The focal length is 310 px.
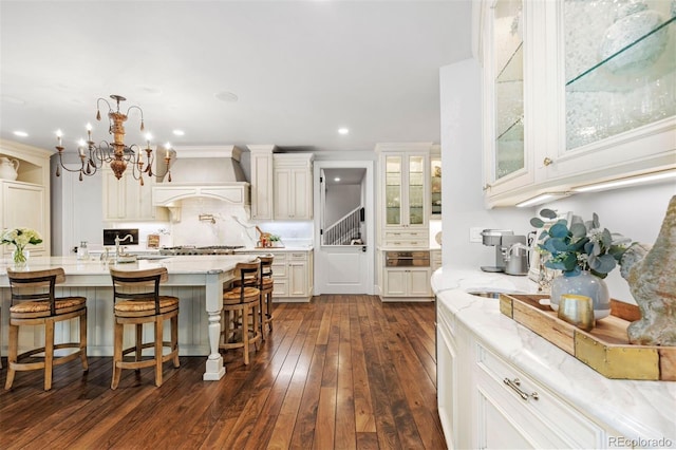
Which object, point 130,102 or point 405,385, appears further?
point 130,102

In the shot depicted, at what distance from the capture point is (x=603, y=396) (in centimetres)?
61

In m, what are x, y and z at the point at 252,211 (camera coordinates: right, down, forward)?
(-1.48, -0.23, 5.44)

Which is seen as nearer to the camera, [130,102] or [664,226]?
[664,226]

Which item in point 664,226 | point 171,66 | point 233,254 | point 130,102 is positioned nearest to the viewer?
point 664,226

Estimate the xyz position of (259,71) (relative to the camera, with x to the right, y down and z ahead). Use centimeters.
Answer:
(-72, -141, 288)

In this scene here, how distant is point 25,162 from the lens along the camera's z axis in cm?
549

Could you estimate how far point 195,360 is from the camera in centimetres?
296

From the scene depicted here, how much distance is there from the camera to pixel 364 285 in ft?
19.1

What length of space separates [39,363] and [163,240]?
3.60m

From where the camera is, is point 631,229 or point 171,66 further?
point 171,66

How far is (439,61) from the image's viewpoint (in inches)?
107

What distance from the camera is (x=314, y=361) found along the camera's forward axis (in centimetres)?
291

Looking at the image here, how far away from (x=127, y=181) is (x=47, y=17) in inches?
149

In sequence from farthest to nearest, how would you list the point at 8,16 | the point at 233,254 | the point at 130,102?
the point at 233,254
the point at 130,102
the point at 8,16

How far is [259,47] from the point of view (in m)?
2.49

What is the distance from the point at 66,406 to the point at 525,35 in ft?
11.5

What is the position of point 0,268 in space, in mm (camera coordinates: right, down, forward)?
(-3050, 396, 2828)

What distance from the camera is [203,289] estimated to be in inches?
119

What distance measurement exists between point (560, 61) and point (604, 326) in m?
0.89

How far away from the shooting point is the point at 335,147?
5590 mm

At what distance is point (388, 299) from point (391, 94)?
10.6 ft

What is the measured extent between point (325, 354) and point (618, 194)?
8.55 feet
